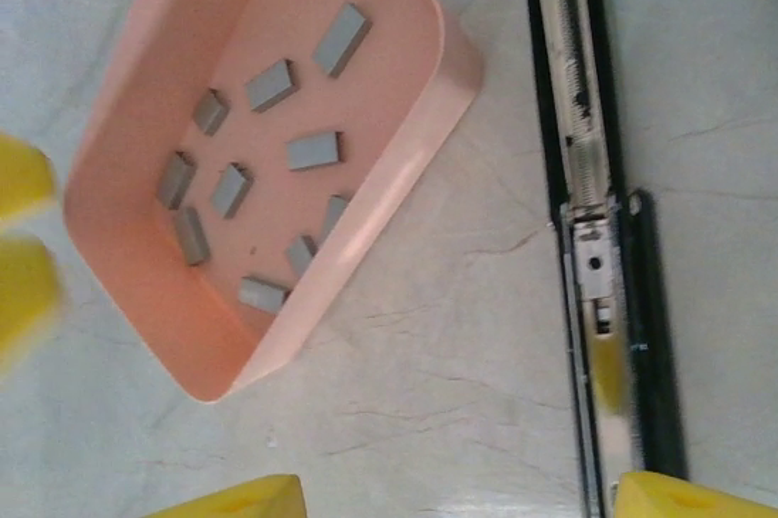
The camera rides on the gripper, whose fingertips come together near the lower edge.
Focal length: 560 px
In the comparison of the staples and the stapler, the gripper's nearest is the stapler.
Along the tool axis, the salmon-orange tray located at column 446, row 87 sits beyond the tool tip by 13cm.
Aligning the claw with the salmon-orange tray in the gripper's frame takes 0cm to the left and 5cm up.
